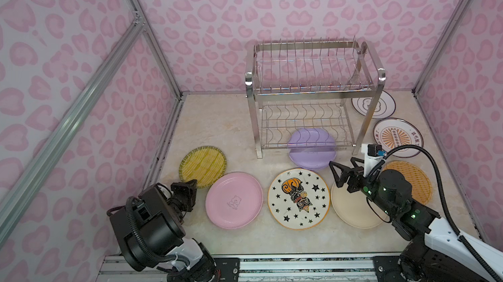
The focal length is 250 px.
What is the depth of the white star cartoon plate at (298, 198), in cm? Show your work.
Edge pixels: (276, 176), (320, 220)
Physical span ≈ 21.2 cm
Span in the image = √((320 − 276)² + (220 − 176)²) = 62 px
Depth = focal length × physical span / span in the image = 250 × 21.2 / 62 = 85.5 cm
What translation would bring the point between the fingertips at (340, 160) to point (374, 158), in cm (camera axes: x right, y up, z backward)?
6.6, 2.6, 11.1
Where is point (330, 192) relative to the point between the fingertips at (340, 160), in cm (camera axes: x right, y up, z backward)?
-1.4, -13.0, -9.4
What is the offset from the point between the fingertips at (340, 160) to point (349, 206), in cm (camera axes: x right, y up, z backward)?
4.7, -17.4, -7.6
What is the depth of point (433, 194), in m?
0.896
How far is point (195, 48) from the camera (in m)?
1.074
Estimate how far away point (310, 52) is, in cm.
115.1
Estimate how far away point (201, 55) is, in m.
1.101
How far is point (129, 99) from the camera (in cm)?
90.3
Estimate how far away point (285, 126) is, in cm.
104.3
